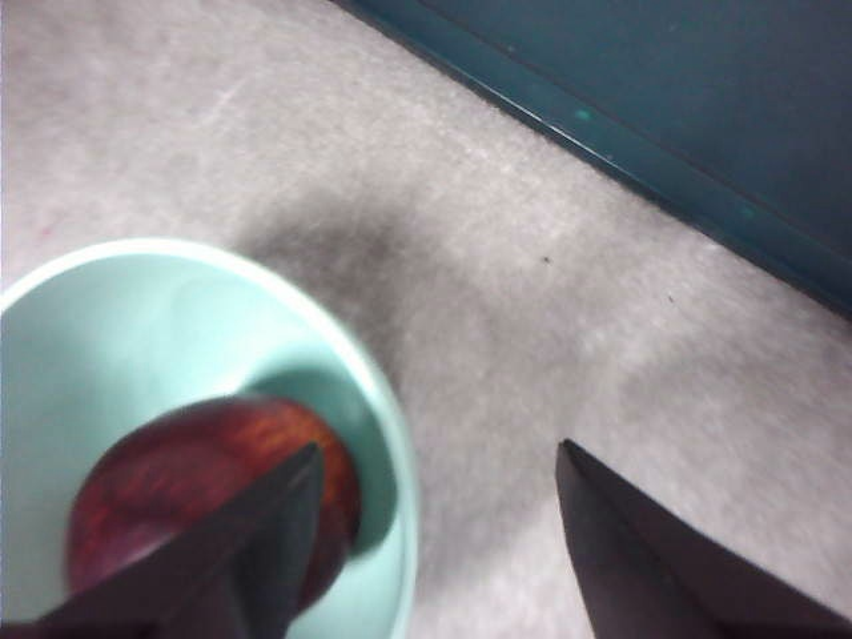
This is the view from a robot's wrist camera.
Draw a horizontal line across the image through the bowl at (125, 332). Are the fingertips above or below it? below
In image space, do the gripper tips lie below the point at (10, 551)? no
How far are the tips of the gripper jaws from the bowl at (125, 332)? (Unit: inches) 3.8 in
